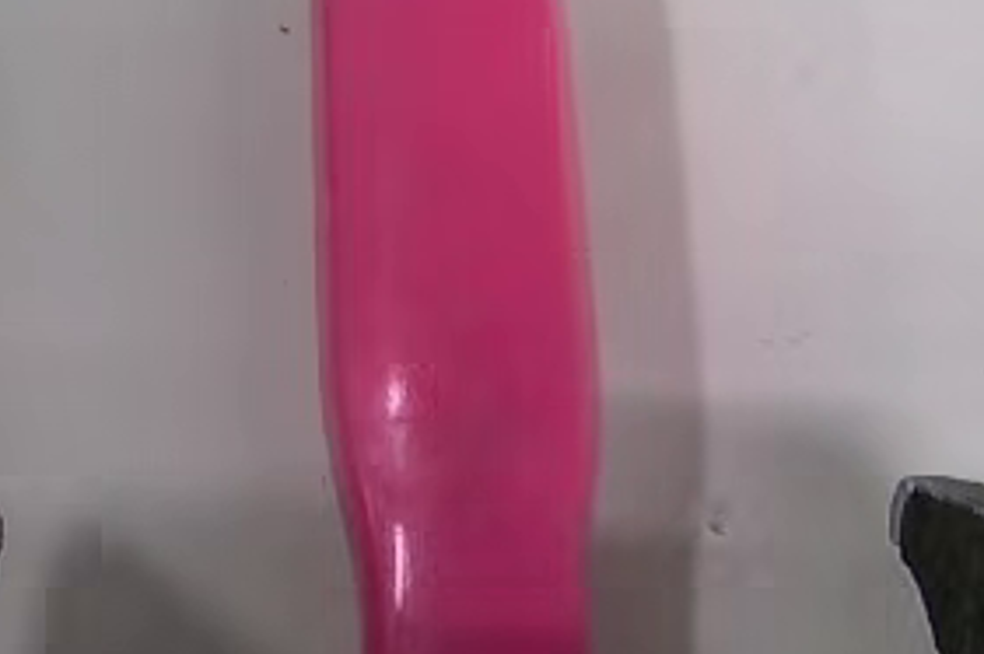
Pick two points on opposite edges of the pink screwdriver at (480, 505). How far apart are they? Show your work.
Real size ≈ 1.7 cm
Endpoints: (345, 513), (590, 500)
Apparent size = √((590 - 345)² + (513 - 500)²) = 245 px
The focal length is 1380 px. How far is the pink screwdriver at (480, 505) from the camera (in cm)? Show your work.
Distance = focal length × real size / apparent size = 1380 × 1.7 / 245 = 9.6 cm
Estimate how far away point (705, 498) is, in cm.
11.2
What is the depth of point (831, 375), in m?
0.115
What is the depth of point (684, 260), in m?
0.120
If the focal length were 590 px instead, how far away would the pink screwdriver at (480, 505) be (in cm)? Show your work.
Distance = focal length × real size / apparent size = 590 × 1.7 / 245 = 4.1 cm
